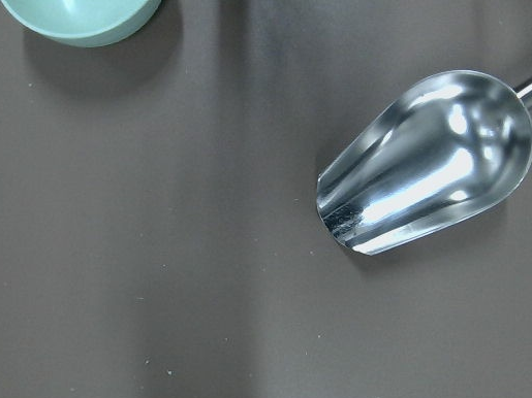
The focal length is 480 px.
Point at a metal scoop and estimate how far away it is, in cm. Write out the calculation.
Location: (446, 152)
Endpoints: (416, 84), (480, 212)
Span in pixels = √((480 − 416)² + (212 − 84)²) = 143 px
Real span ≈ 9.9 cm
Distance from the camera = focal length × real span ÷ span in pixels = 480 × 9.9 ÷ 143 = 33.2 cm
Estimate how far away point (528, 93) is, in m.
0.319
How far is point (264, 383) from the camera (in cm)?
36.5
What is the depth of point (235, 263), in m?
0.373
